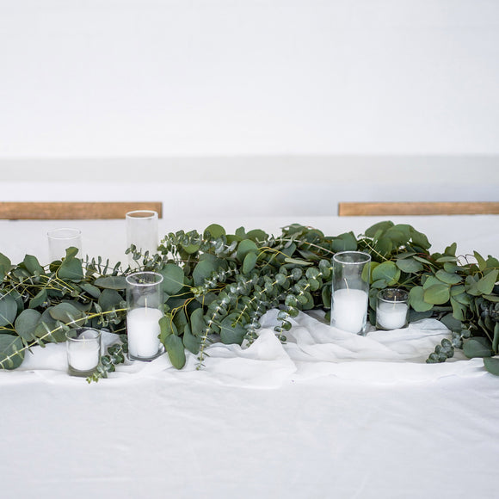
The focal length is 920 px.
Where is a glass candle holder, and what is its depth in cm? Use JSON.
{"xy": [144, 315], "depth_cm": 181.8}
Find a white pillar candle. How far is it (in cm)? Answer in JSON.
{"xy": [143, 331], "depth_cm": 182.5}
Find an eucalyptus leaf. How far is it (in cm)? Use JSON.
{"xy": [66, 313], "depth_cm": 182.5}
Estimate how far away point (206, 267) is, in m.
1.942
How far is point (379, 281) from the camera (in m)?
1.991
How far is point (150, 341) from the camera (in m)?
1.835
